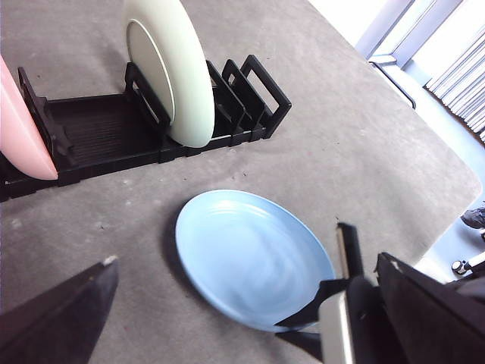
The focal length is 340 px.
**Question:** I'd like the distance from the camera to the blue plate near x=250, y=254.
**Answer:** 0.428 metres.

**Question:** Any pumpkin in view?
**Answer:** No.

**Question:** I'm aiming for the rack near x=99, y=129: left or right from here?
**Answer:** Left.

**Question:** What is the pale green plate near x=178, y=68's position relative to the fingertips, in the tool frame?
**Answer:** Left by 0.068 metres, up by 0.057 metres and forward by 0.245 metres.

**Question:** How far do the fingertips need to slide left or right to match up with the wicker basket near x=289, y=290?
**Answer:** I can't spot any wicker basket.

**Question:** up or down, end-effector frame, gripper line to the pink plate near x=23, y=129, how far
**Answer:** Up by 0.018 metres.

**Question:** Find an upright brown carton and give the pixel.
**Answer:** I can't tell, because I don't see any upright brown carton.

